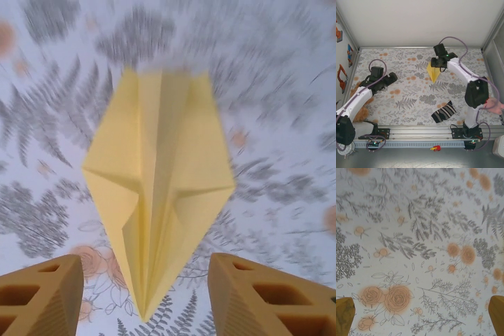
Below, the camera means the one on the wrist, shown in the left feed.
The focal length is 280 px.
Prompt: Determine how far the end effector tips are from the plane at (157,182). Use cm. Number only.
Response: 12.2

